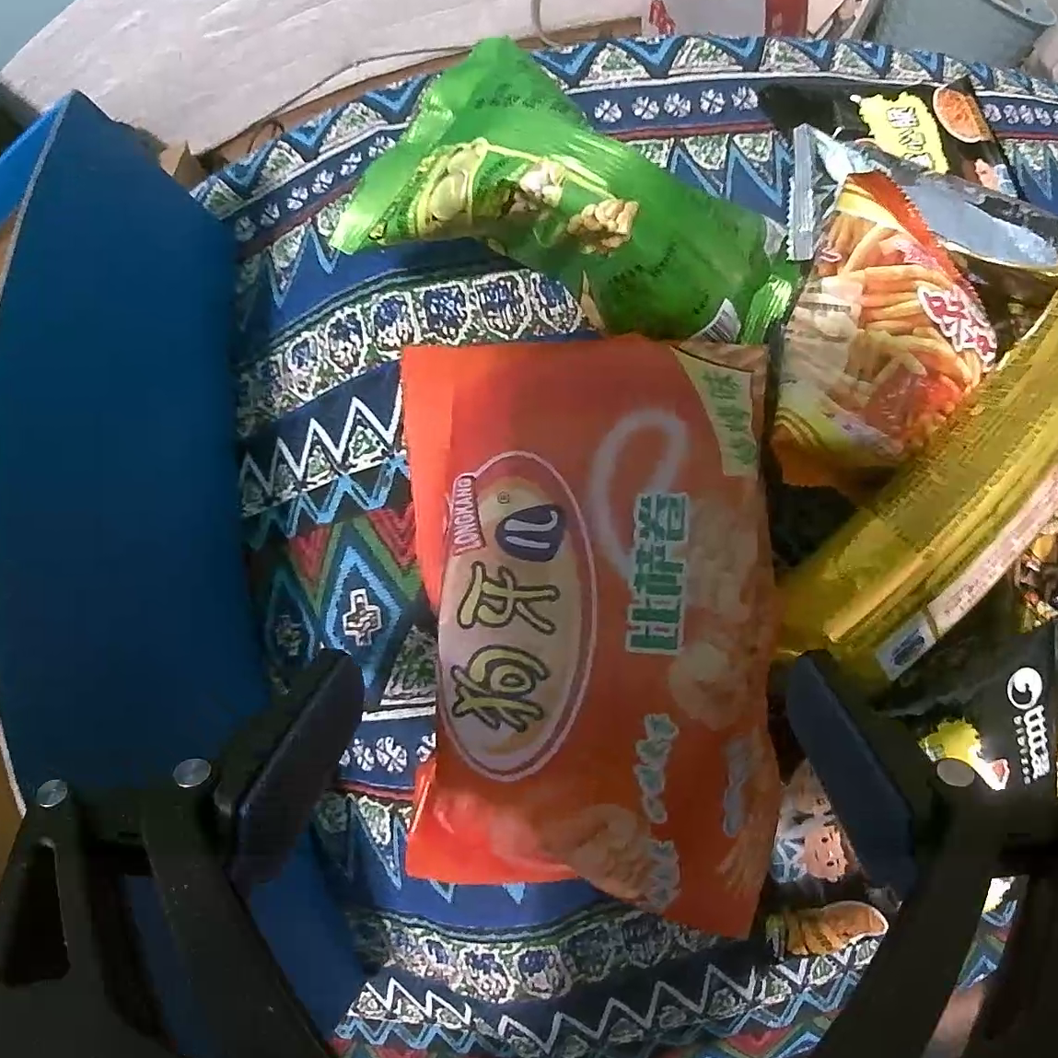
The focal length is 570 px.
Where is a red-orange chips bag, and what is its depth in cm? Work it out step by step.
Pixel: (593, 551)
Endpoints: (439, 638), (773, 636)
Span in the image = √((773 − 439)² + (638 − 636)²) = 334 px
Physical span ≈ 6.9 cm
Depth = focal length × physical span / span in the image = 570 × 6.9 / 334 = 11.8 cm
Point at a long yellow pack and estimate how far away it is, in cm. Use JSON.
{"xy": [921, 555], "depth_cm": 11.3}
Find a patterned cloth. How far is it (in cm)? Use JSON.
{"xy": [557, 974], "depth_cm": 11.9}
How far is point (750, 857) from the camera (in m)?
0.097
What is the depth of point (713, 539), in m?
0.113
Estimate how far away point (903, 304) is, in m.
0.121
